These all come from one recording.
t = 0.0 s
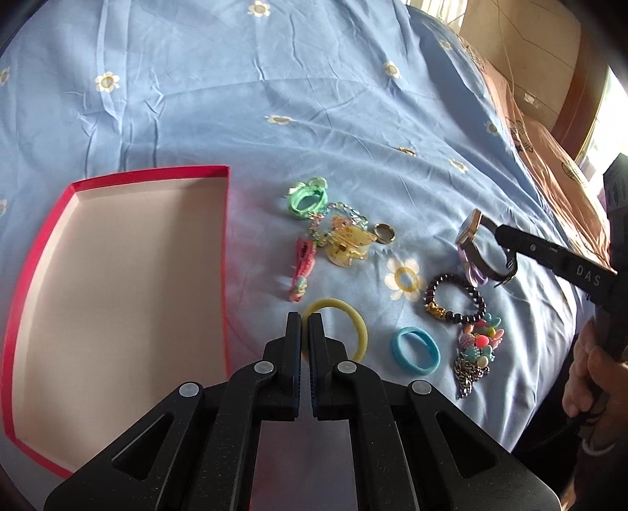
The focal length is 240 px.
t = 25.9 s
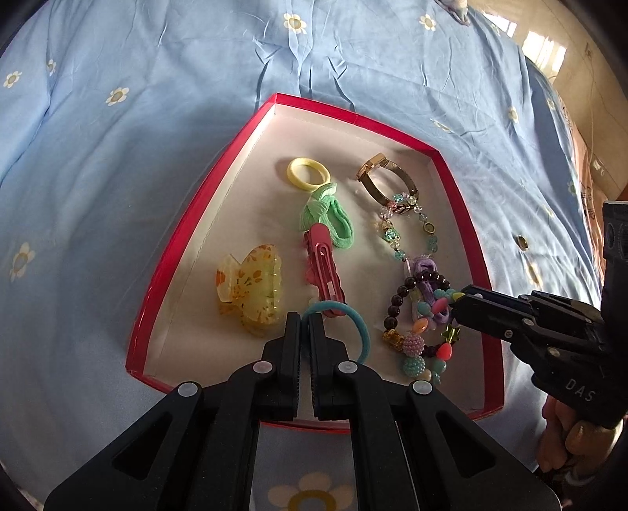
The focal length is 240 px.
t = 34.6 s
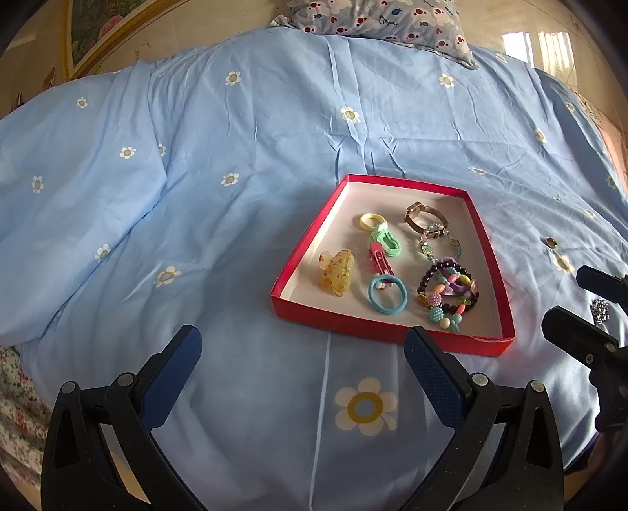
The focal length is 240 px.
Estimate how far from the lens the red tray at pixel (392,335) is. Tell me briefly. About 16.9 centimetres from the camera.
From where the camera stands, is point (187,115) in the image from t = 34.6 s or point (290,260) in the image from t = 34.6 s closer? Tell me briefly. Point (290,260) in the image from t = 34.6 s is nearer the lens.
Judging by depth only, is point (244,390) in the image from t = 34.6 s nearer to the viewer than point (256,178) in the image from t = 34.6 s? yep
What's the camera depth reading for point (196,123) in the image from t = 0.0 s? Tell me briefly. 31.1 centimetres or so.
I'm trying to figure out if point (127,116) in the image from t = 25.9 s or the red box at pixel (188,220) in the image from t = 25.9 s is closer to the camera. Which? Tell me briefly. The red box at pixel (188,220) in the image from t = 25.9 s is closest.
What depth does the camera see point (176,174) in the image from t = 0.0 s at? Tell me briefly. Looks like 22.1 centimetres.
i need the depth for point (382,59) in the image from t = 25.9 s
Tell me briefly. Somewhere near 33.4 centimetres.
